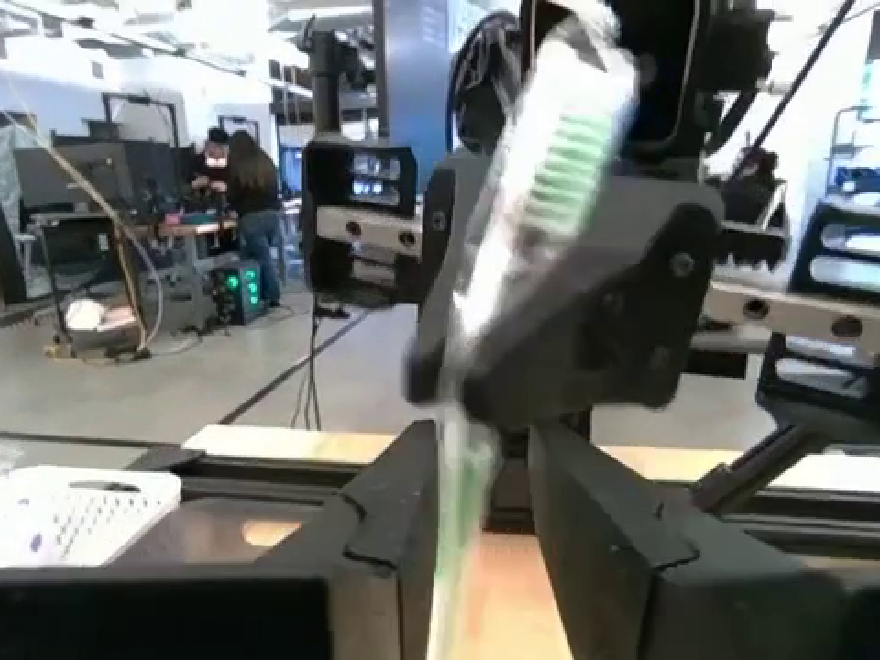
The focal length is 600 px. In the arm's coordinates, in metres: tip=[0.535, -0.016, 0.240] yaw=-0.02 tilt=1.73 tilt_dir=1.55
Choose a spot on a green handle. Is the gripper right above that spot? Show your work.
Green handle: pixel (464, 466)
Going straight down, the gripper lands at: (479, 439)
Offset right in the picture ≈ -0.002 m
Offset up in the picture ≈ 0.007 m (measured parallel to the ground, though from here the point appears below the landing spot)
Picture right, in the arm's axes = (cos(yaw), sin(yaw)) = (cos(-0.02), sin(-0.02)) = (1.000, -0.020)
Picture up, in the arm's axes = (-sin(yaw), cos(yaw)) = (0.020, 1.000)
Move = offset right × picture right + offset up × picture up = -0.002 × (1.000, -0.020) + 0.007 × (0.020, 1.000) = (-0.002, 0.007) m
New position = tip + move = (0.535, -0.016) + (-0.002, 0.007) = (0.533, -0.009) m
Length of the move = √((-0.002)² + 0.007²) = 0.007 m
Lined up (within 0.02 m)? 0.007 < 0.02, so yes
